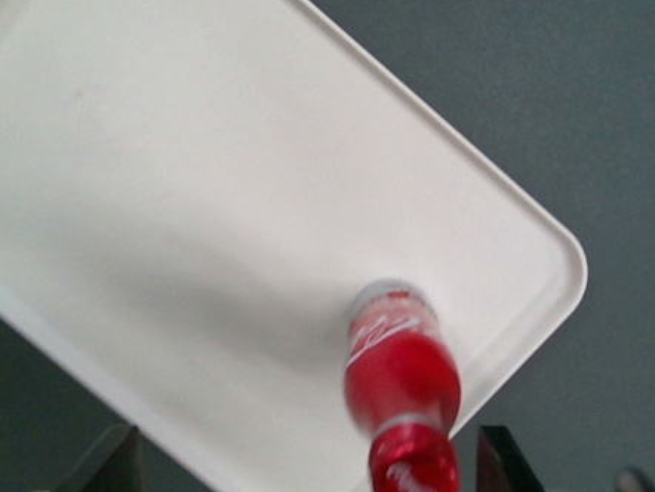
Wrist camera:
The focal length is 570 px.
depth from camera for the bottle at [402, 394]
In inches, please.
8.1 inches from the camera.
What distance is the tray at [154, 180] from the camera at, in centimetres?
It's about 33.5 centimetres away.
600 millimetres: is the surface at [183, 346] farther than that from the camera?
no
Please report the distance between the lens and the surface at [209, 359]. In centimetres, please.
34.9 centimetres.
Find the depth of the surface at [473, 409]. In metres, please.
About 0.344 metres from the camera.
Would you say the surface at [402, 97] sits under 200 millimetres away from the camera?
no
